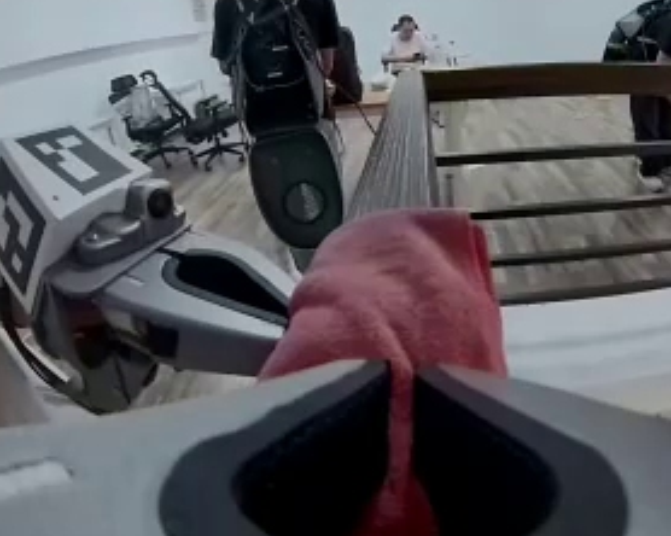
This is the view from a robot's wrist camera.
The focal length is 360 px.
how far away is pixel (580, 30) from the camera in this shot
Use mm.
That's 4023mm.
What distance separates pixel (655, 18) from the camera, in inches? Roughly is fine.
49in.
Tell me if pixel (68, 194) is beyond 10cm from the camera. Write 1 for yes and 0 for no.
1
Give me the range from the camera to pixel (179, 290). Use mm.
Estimated at 182mm.
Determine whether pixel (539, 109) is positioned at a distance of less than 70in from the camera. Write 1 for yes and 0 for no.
0
